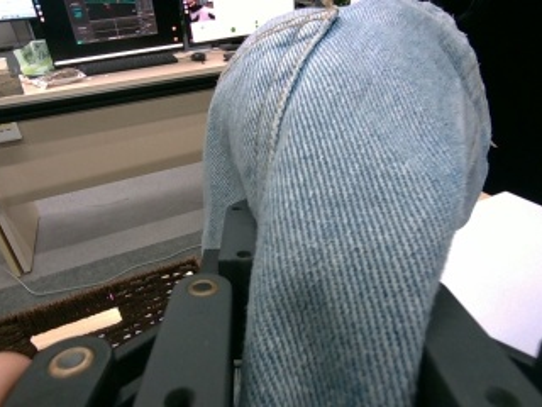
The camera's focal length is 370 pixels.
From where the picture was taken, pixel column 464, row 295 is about 0.49 metres away.
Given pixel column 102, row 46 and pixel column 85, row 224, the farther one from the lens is pixel column 85, row 224.
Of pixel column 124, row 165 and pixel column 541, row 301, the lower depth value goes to pixel column 541, row 301.
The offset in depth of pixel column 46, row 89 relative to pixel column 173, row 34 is -0.47 metres.
